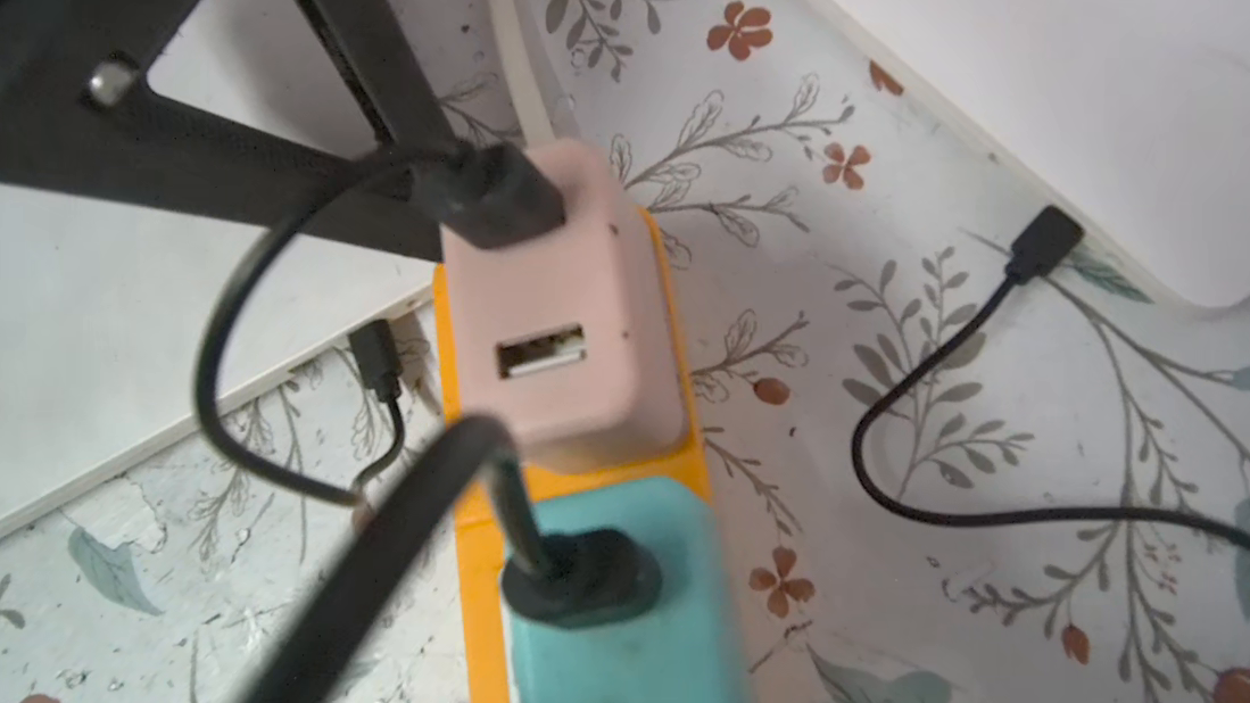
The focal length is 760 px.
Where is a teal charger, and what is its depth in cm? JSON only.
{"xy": [619, 686], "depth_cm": 9.4}
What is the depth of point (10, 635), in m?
0.18
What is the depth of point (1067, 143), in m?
0.17
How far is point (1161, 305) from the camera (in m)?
0.17
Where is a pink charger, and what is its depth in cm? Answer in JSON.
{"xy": [559, 320], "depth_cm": 10.3}
